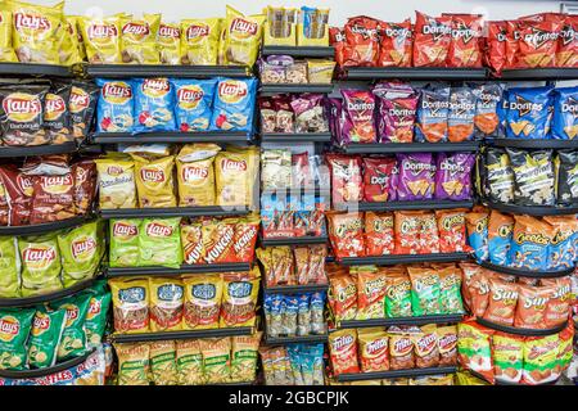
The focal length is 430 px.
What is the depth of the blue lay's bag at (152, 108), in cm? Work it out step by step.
Edges: (154, 77), (154, 131)
Real size ≈ 26.7 cm
Size in pixels = 131 − 77 = 54 px
Depth = focal length × real size / size in pixels = 430 × 26.7 / 54 = 212.6 cm
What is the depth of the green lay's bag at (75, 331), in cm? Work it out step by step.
Edges: (75, 295), (72, 358)
Real size ≈ 33.1 cm
Size in pixels = √((75 − 72)² + (358 − 295)²) = 63 px
Depth = focal length × real size / size in pixels = 430 × 33.1 / 63 = 225.9 cm
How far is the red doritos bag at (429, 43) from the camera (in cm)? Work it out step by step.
Edges: (431, 15), (431, 67)
Real size ≈ 26.6 cm
Size in pixels = 67 − 15 = 52 px
Depth = focal length × real size / size in pixels = 430 × 26.6 / 52 = 220.0 cm
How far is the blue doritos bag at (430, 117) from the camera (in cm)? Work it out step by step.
Edges: (434, 86), (431, 142)
Real size ≈ 30.5 cm
Size in pixels = √((434 − 431)² + (142 − 86)²) = 56 px
Depth = focal length × real size / size in pixels = 430 × 30.5 / 56 = 234.2 cm
